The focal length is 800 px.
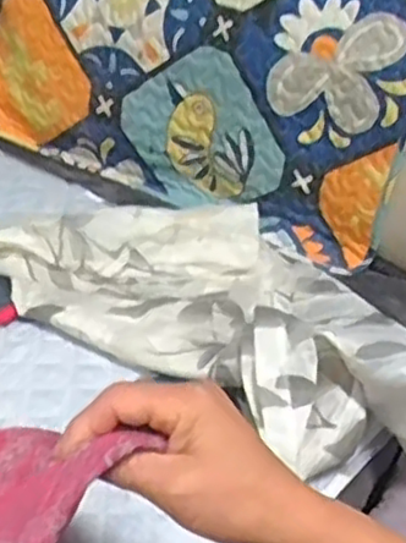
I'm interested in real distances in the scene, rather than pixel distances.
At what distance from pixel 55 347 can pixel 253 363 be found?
0.717 ft

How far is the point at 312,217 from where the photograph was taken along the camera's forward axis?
1.034 m

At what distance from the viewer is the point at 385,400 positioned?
0.695m

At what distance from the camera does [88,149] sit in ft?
4.034

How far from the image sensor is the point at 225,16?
3.491ft

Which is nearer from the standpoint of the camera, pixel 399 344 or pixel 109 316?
pixel 399 344

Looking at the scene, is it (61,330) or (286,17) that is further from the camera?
(286,17)

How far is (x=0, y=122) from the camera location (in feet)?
4.255

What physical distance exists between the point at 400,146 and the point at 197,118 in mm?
296

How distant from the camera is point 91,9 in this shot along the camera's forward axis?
1.172 metres

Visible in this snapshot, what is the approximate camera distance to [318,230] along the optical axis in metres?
1.031

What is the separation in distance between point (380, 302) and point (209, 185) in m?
0.311

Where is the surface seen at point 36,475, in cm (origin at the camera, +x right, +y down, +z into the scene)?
(-9.4, 11.5, 44.6)

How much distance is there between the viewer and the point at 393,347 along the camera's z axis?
688 mm

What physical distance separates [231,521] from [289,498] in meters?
0.032

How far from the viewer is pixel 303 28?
1.000 metres

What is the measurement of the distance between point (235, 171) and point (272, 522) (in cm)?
73.7

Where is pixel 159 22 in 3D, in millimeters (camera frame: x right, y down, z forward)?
(-59, -335, 1109)

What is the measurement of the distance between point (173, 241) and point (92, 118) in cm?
36.0

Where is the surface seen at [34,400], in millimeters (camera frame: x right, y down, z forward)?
(-155, 119, 736)

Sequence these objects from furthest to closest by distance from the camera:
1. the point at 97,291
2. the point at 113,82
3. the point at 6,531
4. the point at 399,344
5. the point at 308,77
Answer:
the point at 113,82, the point at 308,77, the point at 97,291, the point at 399,344, the point at 6,531

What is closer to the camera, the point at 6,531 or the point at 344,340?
the point at 6,531

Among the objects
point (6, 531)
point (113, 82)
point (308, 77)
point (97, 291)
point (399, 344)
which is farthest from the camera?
point (113, 82)
